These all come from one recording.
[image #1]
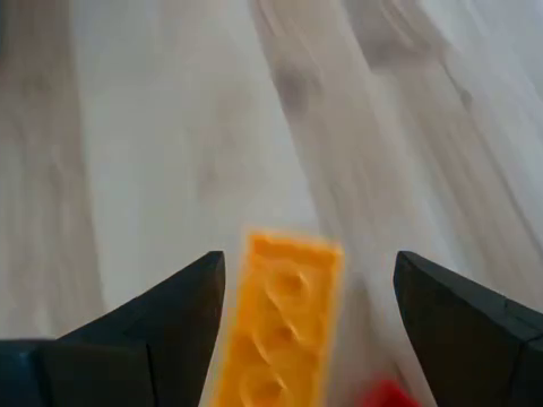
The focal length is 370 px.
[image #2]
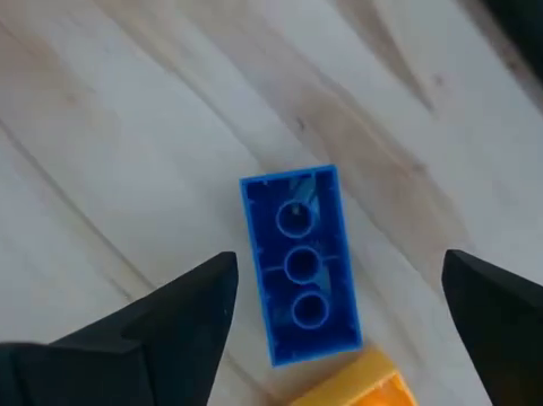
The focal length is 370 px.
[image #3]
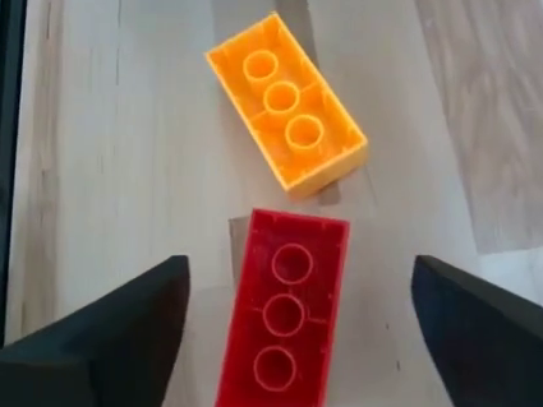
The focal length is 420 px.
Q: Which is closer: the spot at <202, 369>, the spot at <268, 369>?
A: The spot at <268, 369>, it seems.
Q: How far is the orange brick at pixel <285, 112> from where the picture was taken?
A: The orange brick at pixel <285, 112> sits about 0.134m away.
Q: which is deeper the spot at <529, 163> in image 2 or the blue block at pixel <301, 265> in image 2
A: The spot at <529, 163> in image 2 is farther.
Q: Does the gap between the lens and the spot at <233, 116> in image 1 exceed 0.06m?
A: yes
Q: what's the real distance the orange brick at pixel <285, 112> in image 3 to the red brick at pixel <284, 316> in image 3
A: ~0.064m
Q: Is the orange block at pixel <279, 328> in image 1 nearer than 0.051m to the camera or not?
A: no
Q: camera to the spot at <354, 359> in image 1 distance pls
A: Close to 0.121m.
